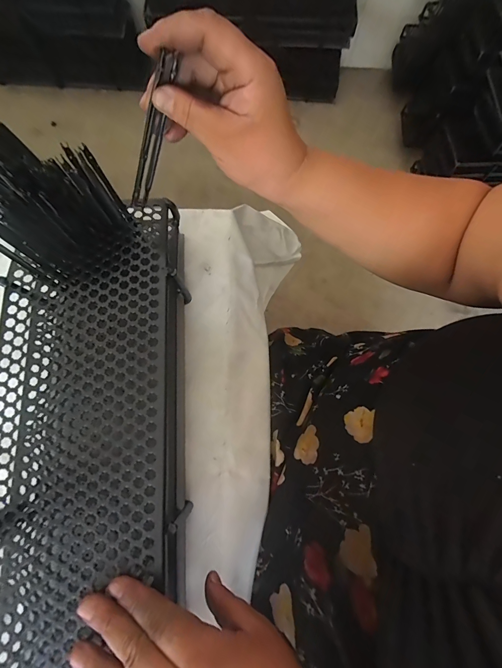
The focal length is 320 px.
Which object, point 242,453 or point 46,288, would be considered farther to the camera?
point 242,453

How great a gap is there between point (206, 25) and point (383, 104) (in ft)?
3.940

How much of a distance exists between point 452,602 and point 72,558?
246 mm

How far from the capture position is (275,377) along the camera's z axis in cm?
38.8

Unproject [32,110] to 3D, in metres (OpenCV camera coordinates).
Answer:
(-0.728, -0.747, 1.057)

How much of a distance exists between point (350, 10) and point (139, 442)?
1.188 m

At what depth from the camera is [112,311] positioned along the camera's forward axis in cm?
28.1

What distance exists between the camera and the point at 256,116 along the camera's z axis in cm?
21.9

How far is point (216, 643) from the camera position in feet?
0.651

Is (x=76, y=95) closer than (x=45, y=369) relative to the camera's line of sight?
No

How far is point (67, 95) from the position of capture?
3.488 feet

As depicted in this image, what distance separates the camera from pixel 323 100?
106.6 cm

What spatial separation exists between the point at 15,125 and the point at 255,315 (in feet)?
4.034

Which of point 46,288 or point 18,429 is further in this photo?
point 46,288

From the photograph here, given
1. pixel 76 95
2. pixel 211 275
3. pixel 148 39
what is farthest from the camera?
pixel 76 95

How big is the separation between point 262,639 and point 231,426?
167mm

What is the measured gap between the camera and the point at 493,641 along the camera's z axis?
141 mm

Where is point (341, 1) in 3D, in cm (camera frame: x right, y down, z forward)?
(23.6, -87.0, 82.8)

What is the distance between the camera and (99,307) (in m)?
0.281

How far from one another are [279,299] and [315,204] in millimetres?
640

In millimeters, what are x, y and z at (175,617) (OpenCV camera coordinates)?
(-49, 184, 205)

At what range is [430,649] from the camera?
15.7 centimetres

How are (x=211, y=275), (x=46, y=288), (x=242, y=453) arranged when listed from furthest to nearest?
(x=211, y=275)
(x=242, y=453)
(x=46, y=288)
